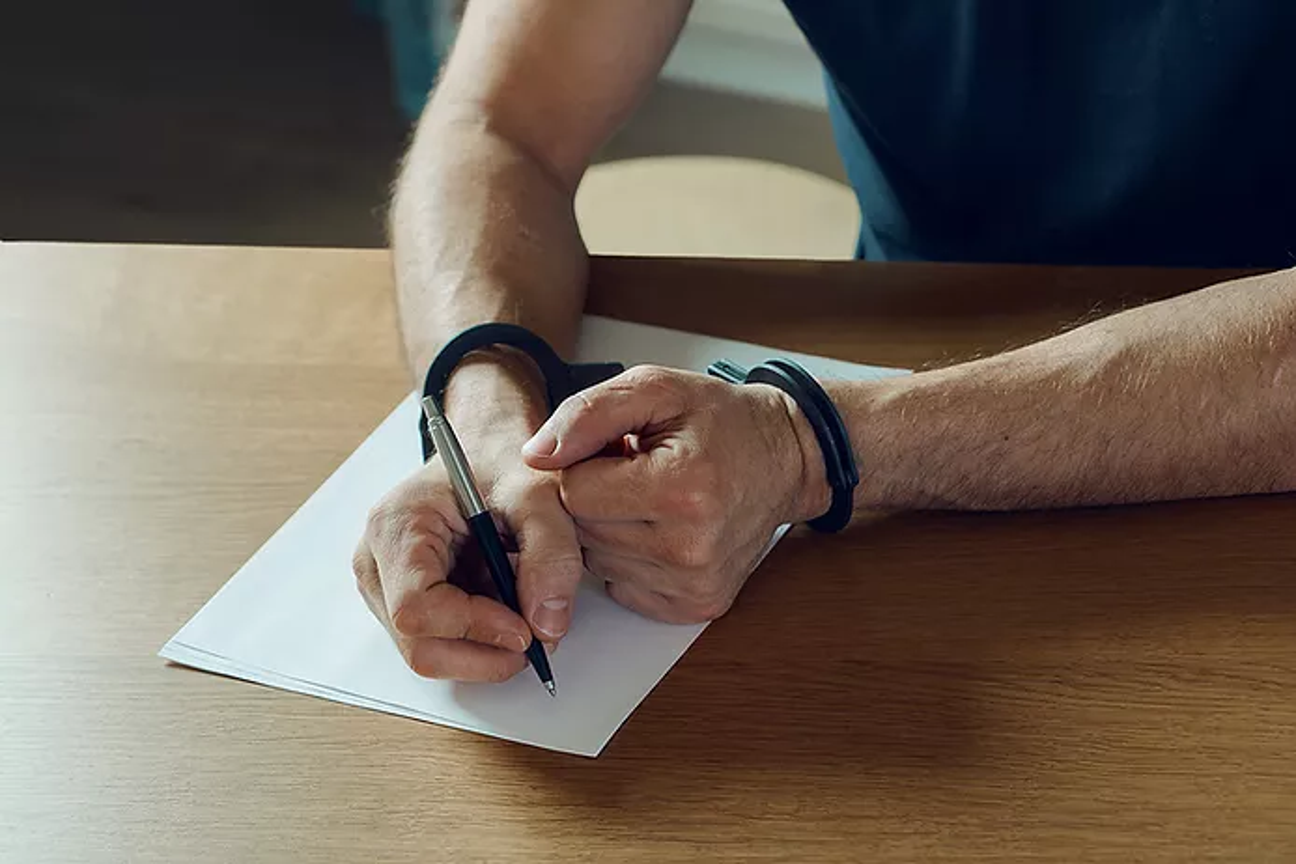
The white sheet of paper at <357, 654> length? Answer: Approximately 32.9 cm.
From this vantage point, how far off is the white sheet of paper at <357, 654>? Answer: Approximately 95.8 cm.
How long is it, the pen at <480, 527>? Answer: Approximately 13.6 cm.
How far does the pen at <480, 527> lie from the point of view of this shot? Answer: Approximately 94.9 cm.
